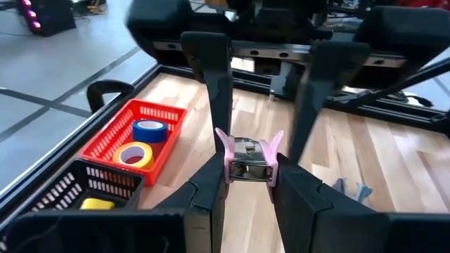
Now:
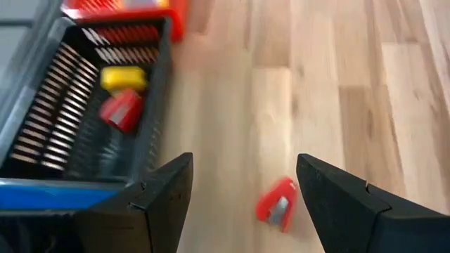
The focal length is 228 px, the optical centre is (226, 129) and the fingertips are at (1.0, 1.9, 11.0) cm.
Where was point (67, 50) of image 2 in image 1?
[69, 177]
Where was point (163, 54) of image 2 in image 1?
[136, 193]
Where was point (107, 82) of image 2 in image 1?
[84, 208]
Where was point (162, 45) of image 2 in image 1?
[136, 189]
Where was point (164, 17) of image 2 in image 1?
[141, 177]
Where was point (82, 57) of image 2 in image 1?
[76, 183]
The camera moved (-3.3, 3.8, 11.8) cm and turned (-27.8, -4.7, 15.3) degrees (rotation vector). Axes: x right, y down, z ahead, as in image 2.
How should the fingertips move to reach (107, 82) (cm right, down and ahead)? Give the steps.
In image 1: (84, 208)
Lens distortion: small
Without the rotation = (84, 208) rotated by (27.8, 4.7, -15.3) degrees = (127, 123)
Parallax in y = 123 - 82 = 41 px
Pixels from centre = 123 - 129 = -6 px
Depth = (focal length * move down - pixels from centre * move ahead) / parallax = (228 * 3.8 - (-6) * 11.8) / 41 = (866.4 - (-70.8)) / 41 = 937.2 / 41 = 22.9 cm
Right of the camera = (x - centre x) * depth / focal length = (107 - 226) * 22.9 / 228 = -12.0 cm
Down from the camera = (y - centre y) * depth / focal length = (82 - 129) * 22.9 / 228 = -4.7 cm
From the fingertips = (right, down, depth) - fingertips = (-12.0, -4.7, 22.9) - (1.0, 1.9, 11.0) = (-13.0, -6.6, 11.9) cm
If I closed now, would that point be between the fingertips? no
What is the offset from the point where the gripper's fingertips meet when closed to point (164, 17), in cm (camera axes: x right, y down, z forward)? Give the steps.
In image 1: (141, 177)
Lens distortion: small
Without the rotation = (141, 177) rotated by (27.8, 4.7, -15.3) degrees = (163, 84)
Parallax in y = 84 - 17 = 67 px
Pixels from centre = 84 - 129 = -45 px
Depth = (focal length * move down - pixels from centre * move ahead) / parallax = (228 * 3.8 - (-45) * 11.8) / 67 = (866.4 - (-531)) / 67 = 1397.4 / 67 = 20.9 cm
Right of the camera = (x - centre x) * depth / focal length = (164 - 226) * 20.9 / 228 = -5.7 cm
Down from the camera = (y - centre y) * depth / focal length = (17 - 129) * 20.9 / 228 = -10.3 cm
From the fingertips = (right, down, depth) - fingertips = (-5.7, -10.3, 20.9) - (1.0, 1.9, 11.0) = (-6.7, -12.2, 9.9) cm
If I closed now, would that point be between the fingertips? no
